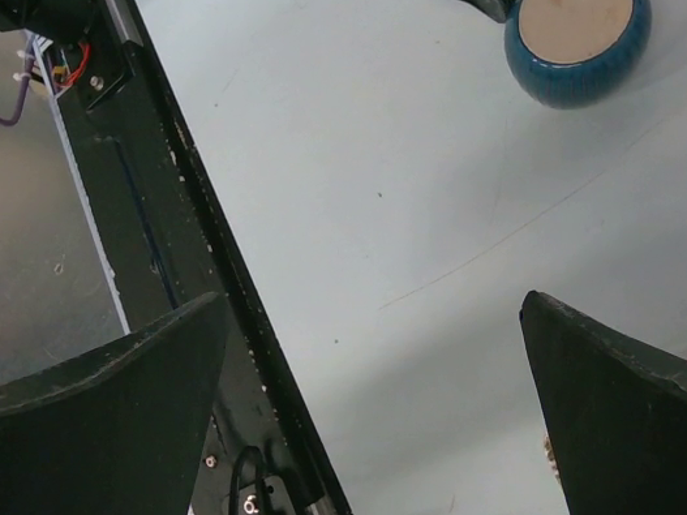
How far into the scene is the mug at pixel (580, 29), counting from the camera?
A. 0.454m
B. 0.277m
B
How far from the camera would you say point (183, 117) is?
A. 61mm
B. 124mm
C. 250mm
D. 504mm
D
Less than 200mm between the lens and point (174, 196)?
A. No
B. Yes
A
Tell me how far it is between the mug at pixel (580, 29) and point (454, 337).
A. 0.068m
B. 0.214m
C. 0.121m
B
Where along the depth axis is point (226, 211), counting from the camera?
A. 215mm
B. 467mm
B
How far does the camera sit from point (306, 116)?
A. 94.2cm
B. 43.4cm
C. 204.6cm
B
